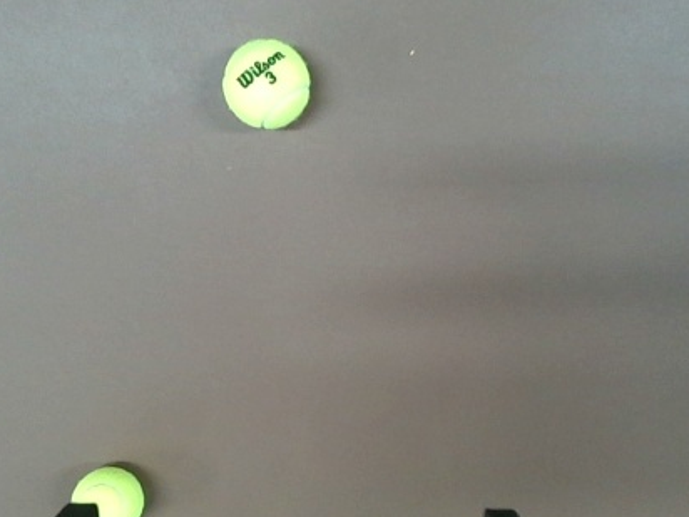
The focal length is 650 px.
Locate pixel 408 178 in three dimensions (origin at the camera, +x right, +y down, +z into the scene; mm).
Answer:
(56, -70, 577)

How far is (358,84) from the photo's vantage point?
0.558 metres

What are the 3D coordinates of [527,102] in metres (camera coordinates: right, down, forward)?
(0.156, -0.132, 0.565)

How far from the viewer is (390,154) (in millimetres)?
572

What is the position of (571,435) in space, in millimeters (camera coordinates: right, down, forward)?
(226, 177, 639)

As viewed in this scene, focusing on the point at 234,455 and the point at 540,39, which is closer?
the point at 540,39

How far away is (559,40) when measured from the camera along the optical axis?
55.4 centimetres

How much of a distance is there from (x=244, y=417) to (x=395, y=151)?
0.954ft

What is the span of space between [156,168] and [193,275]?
0.329 feet

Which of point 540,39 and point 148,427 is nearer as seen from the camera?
point 540,39

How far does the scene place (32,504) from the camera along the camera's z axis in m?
0.642

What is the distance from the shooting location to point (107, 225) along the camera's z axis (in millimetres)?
579

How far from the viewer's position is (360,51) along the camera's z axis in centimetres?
55.2

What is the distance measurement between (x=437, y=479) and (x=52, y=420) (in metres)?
0.388

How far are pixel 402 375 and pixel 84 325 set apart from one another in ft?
0.998

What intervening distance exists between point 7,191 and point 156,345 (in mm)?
189

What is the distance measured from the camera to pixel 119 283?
59.2cm

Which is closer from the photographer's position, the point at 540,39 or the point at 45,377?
the point at 540,39

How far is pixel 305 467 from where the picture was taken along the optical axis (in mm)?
640

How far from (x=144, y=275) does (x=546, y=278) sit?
0.369 meters

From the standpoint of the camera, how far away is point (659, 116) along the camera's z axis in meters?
0.571
